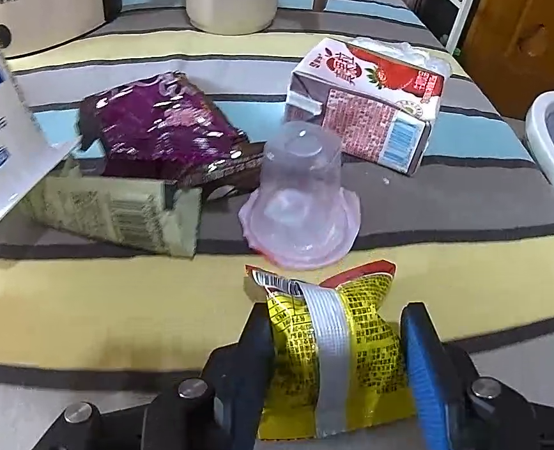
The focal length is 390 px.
Q: So how far away from us is the surface at [451, 208] in this picture in metres?
A: 0.176
Q: In three-dimensional space, how far apart are the yellow snack packet at [337, 355] and the striped worktop at [474, 224] in metres?
A: 0.109
Q: Depth estimate for the striped worktop at [474, 224], please. I need it in metres.
A: 0.171
